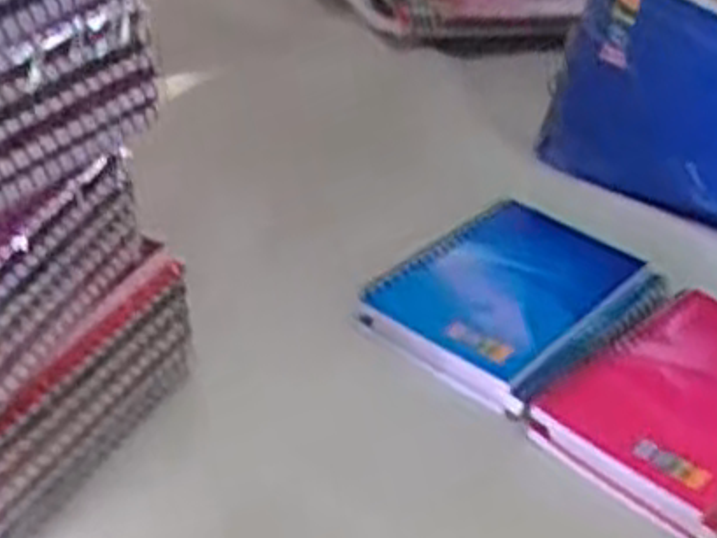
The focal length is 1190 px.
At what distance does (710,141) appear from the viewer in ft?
1.904

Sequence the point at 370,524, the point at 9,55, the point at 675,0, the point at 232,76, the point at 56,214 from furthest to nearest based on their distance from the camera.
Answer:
1. the point at 232,76
2. the point at 675,0
3. the point at 370,524
4. the point at 56,214
5. the point at 9,55

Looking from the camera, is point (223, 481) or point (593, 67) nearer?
point (223, 481)

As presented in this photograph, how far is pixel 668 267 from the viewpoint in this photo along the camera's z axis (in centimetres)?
56.0

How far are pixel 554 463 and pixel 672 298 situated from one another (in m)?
0.120

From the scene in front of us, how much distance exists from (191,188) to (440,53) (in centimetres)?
19.9

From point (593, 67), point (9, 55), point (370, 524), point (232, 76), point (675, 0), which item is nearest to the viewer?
point (9, 55)

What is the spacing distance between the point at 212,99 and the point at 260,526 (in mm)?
339

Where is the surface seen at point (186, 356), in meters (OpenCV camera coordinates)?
(-0.070, 0.036, 0.491)

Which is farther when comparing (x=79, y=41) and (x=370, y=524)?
(x=370, y=524)

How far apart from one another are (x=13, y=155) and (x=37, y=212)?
25 millimetres

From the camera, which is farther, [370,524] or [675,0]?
[675,0]

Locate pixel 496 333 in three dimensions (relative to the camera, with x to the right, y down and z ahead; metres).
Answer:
(0.060, 0.028, 0.517)

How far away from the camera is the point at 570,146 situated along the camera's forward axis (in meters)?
0.637

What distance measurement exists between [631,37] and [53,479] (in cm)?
34.3

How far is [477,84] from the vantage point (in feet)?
2.387

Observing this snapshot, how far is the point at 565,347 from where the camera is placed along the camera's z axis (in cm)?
51.5

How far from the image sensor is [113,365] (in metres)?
0.447

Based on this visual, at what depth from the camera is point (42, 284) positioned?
40.0 cm

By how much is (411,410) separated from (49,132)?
0.190 meters

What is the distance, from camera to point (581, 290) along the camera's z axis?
1.788 feet

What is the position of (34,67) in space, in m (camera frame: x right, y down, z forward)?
(-0.100, -0.062, 0.372)

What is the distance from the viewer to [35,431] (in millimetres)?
412
